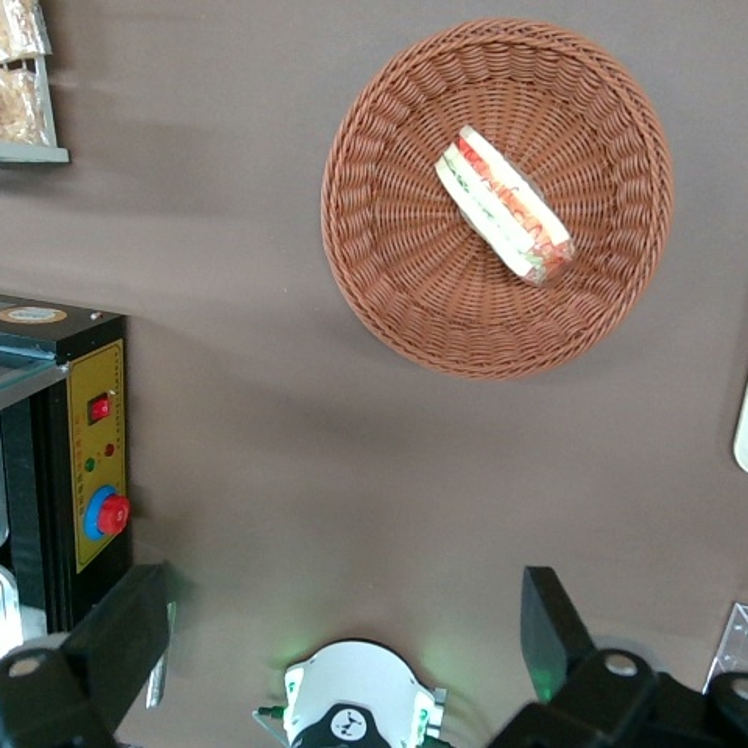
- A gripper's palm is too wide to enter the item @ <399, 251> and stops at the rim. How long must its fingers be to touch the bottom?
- 4.8 centimeters
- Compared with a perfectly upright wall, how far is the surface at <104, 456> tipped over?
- 0°
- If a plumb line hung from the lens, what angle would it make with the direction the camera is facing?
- 19°
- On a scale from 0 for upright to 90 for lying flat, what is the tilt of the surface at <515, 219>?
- 48°
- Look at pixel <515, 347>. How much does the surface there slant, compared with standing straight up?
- 39°
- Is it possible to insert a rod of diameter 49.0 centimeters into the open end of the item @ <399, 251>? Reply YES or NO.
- NO
